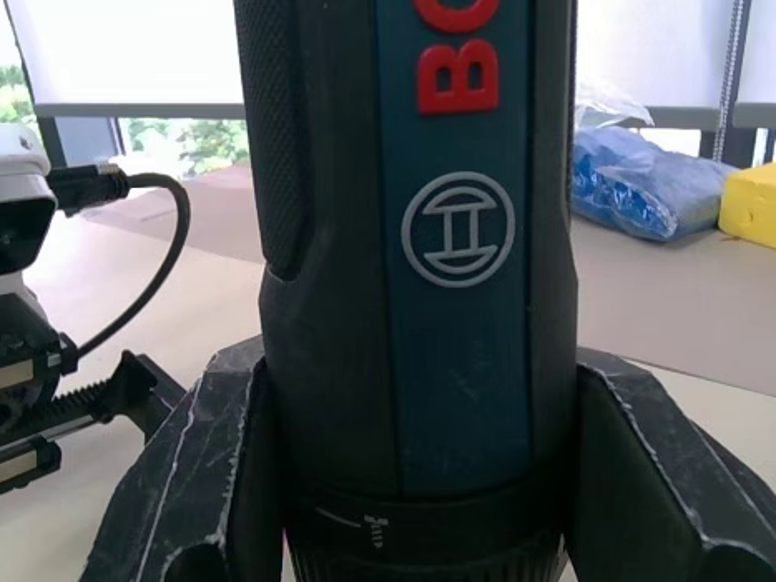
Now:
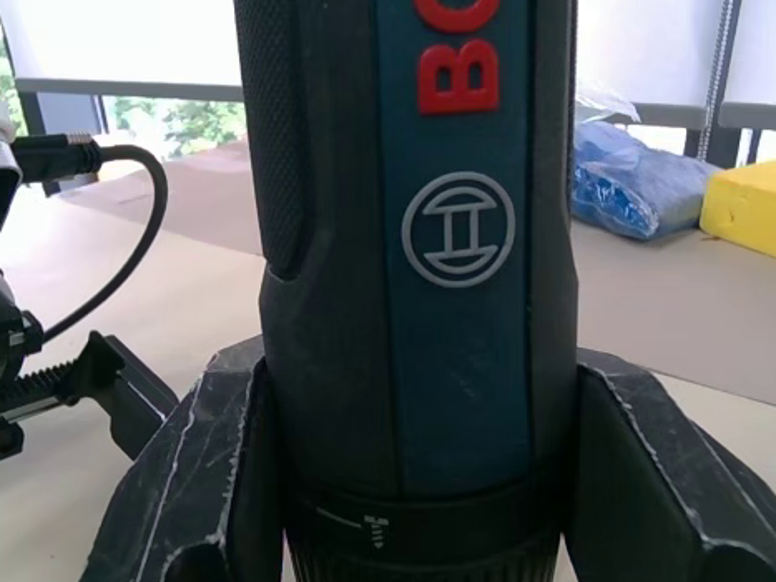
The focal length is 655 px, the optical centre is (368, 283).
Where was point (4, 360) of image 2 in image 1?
[41, 380]
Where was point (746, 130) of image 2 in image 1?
[762, 130]
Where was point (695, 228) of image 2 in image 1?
[714, 229]
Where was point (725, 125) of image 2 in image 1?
[739, 125]
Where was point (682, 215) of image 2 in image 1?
[700, 216]
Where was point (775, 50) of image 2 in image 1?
out of view
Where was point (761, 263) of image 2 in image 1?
out of view
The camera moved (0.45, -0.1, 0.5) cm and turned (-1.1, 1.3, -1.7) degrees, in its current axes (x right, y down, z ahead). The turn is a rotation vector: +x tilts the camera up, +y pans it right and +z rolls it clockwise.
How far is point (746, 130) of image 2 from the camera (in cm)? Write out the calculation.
In image 1: (762, 130)
Lens distortion: small
Corrected for the turn = (762, 130) rotated by (1.1, -1.3, 1.7) degrees = (748, 130)
Disparity in x = 748 - 746 = 2 px, too small to triangulate
Depth ≈ 79.1 cm
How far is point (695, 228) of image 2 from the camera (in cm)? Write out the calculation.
In image 1: (714, 229)
Lens distortion: small
Corrected for the turn = (714, 229) rotated by (1.1, -1.3, 1.7) degrees = (697, 227)
Disparity in x = 697 - 695 = 2 px, too small to triangulate
Depth ≈ 52.8 cm
